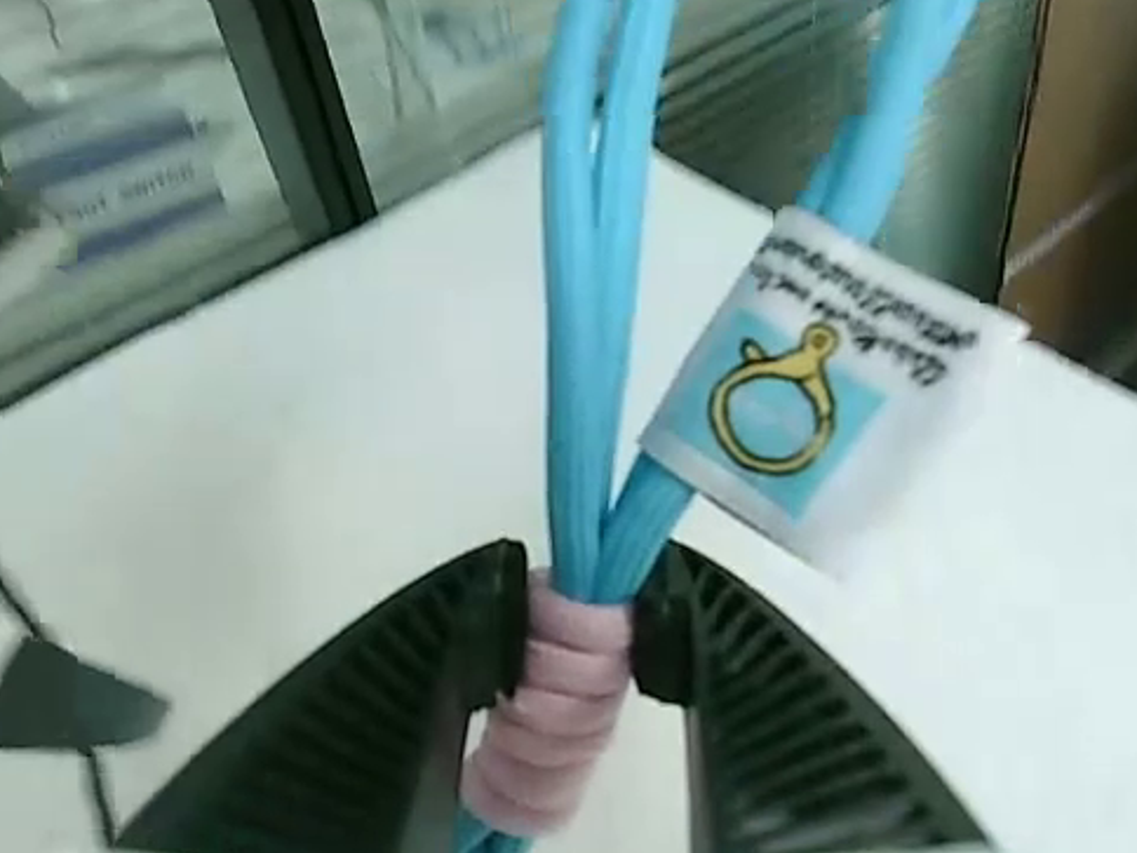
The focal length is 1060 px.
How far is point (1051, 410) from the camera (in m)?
0.523
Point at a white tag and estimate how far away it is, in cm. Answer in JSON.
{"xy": [825, 379], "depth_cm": 11.6}
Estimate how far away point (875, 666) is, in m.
0.435
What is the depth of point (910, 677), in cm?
43.0
